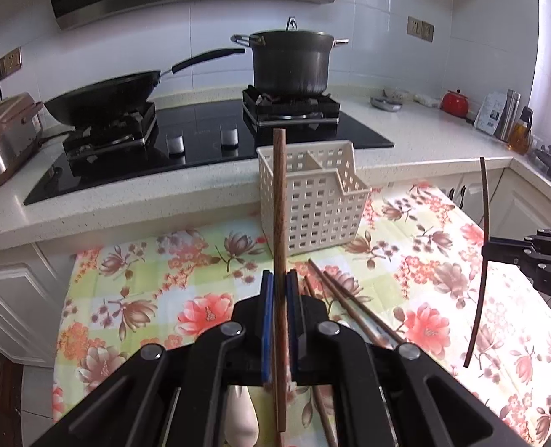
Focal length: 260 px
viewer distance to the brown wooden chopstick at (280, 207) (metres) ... 0.139
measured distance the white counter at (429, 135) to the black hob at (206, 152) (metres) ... 0.590
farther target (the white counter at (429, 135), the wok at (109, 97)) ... white counter
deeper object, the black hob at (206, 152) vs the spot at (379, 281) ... black hob at (206, 152)
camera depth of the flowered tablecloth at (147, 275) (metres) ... 0.357
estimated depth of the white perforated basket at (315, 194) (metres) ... 0.326
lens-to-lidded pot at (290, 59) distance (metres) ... 0.478
